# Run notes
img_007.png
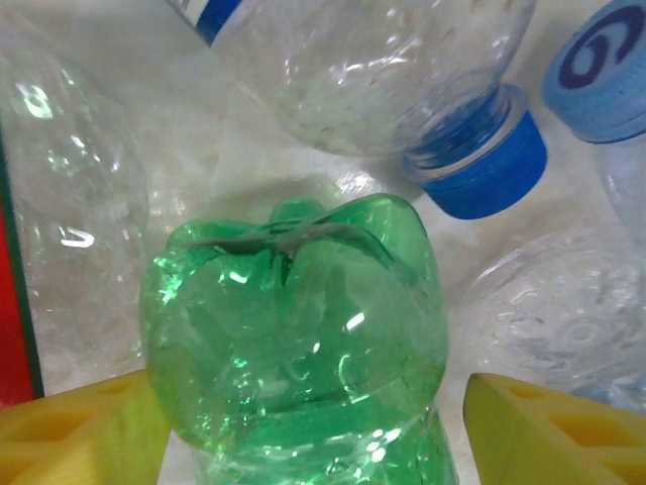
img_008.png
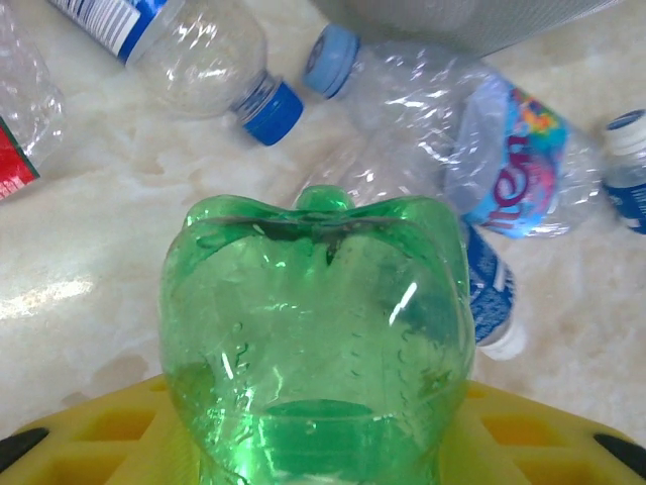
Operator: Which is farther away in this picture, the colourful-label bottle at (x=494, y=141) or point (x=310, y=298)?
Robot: The colourful-label bottle at (x=494, y=141) is further away.
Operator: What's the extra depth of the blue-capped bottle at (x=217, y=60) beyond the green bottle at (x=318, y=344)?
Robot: I'd say 10.2 cm.
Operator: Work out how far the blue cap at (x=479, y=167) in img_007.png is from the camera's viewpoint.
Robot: About 8.9 cm from the camera.
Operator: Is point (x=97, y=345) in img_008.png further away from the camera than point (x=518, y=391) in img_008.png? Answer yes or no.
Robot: No.
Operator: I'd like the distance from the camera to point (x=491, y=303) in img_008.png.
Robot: Somewhere near 20.3 cm.
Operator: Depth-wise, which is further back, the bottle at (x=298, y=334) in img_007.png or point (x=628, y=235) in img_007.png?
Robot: Probably point (x=628, y=235) in img_007.png.
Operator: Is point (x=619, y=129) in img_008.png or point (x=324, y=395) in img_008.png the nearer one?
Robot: Pretty sure it's point (x=324, y=395) in img_008.png.
